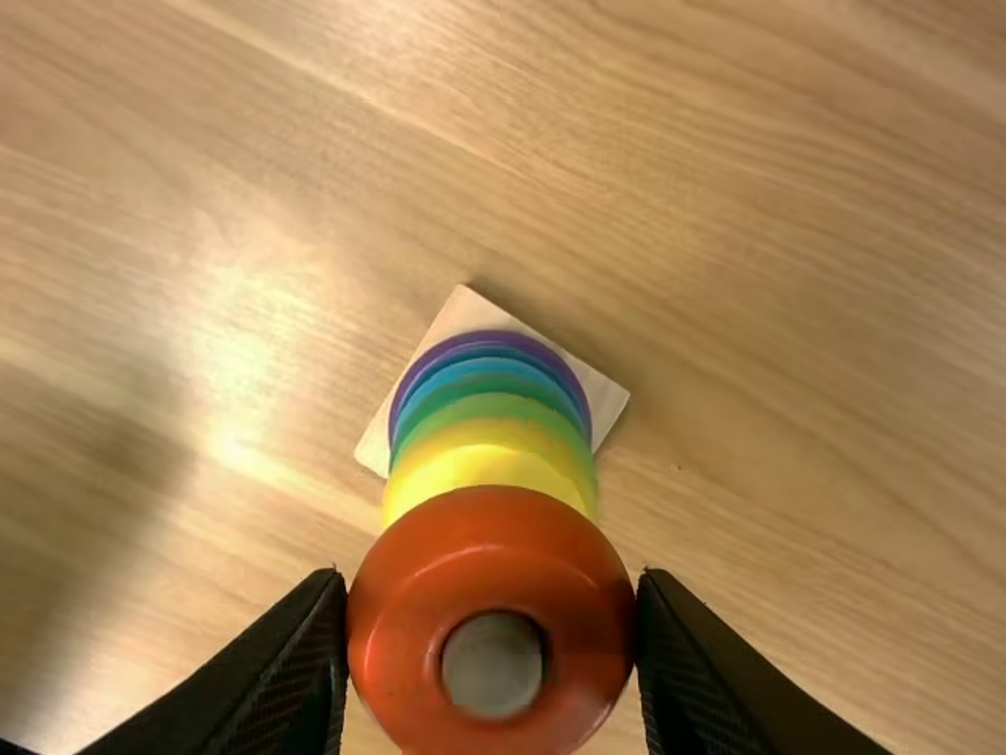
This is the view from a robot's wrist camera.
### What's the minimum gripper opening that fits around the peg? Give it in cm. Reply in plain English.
Something like 1.4 cm.

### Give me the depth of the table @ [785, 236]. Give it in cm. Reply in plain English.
That's 25.7 cm.

